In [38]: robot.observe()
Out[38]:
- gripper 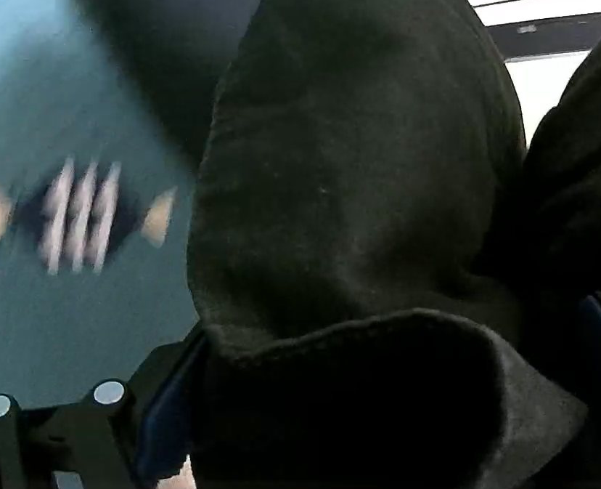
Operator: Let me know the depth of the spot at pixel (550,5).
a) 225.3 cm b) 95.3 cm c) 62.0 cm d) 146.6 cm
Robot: d) 146.6 cm
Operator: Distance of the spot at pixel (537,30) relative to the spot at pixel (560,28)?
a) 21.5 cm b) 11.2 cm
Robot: b) 11.2 cm
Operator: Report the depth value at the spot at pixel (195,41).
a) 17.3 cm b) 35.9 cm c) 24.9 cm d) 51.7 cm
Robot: b) 35.9 cm
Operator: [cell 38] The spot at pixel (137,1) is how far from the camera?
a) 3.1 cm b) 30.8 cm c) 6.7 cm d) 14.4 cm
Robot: b) 30.8 cm
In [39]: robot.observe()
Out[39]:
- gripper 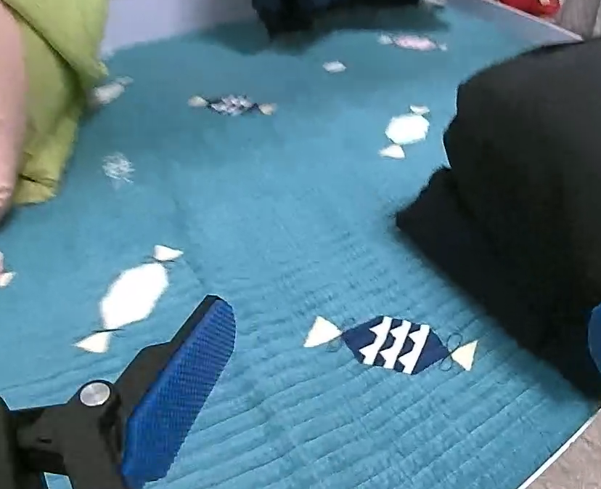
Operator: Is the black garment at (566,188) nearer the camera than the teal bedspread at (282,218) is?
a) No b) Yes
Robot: b) Yes
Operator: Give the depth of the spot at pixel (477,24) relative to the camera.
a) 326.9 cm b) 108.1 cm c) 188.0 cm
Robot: b) 108.1 cm
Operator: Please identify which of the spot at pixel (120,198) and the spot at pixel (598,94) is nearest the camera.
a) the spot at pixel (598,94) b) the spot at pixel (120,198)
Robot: a) the spot at pixel (598,94)
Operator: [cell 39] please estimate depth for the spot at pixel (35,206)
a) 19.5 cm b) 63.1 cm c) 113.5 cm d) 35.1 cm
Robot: b) 63.1 cm
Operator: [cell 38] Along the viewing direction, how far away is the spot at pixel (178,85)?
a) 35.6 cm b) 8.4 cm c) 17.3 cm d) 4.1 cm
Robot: a) 35.6 cm
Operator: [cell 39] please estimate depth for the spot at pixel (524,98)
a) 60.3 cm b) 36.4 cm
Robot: b) 36.4 cm
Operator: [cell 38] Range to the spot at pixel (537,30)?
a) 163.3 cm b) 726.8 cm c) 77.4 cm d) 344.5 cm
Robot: a) 163.3 cm
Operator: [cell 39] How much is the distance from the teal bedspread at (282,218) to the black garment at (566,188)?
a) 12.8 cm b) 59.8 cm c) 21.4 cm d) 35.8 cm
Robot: d) 35.8 cm
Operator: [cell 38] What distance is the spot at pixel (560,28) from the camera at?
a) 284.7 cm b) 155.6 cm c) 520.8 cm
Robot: b) 155.6 cm
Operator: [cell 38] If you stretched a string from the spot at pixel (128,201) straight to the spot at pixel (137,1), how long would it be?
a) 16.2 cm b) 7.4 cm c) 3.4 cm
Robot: a) 16.2 cm
